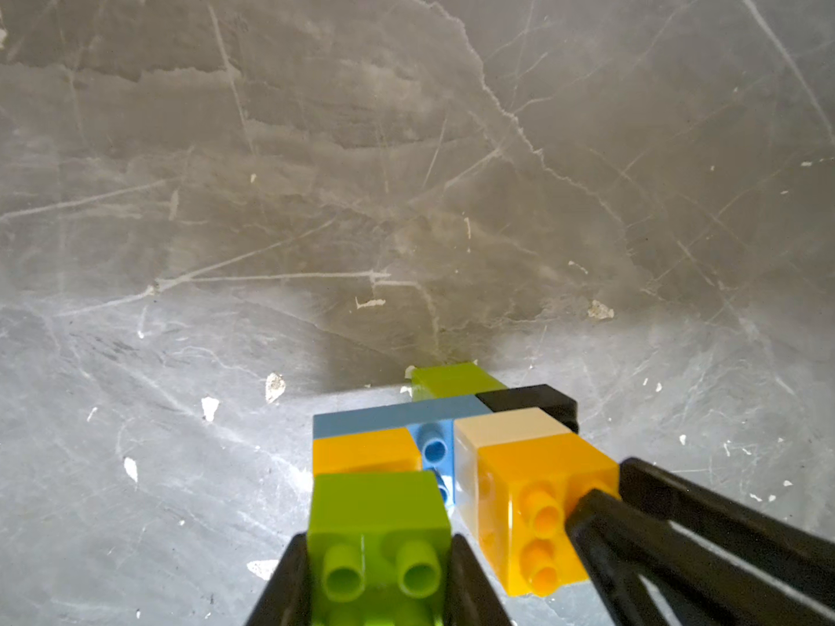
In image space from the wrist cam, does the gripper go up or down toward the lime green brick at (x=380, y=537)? The answer is up.
